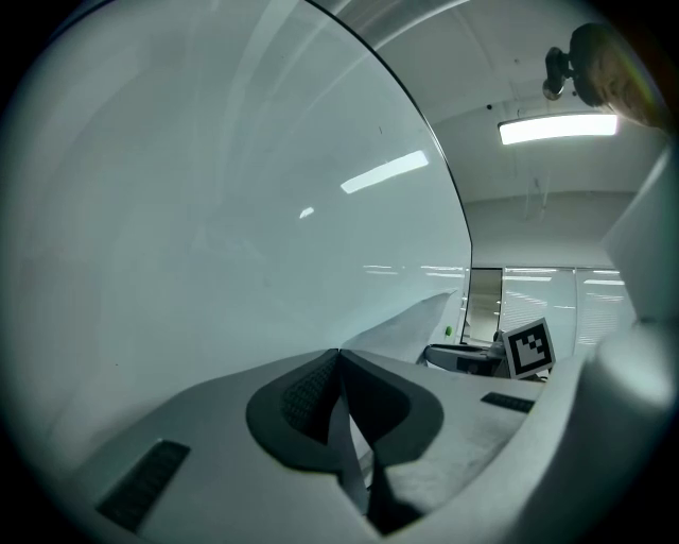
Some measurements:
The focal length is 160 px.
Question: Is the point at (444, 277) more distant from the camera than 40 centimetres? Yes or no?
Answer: No.

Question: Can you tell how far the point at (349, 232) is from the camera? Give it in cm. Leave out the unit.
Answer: 12.1

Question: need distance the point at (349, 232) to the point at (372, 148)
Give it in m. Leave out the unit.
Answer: 0.102

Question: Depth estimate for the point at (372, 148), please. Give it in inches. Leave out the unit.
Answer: 5.5

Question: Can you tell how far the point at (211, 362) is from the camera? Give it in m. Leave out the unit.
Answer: 0.063

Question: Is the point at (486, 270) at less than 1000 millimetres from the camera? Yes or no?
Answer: No.

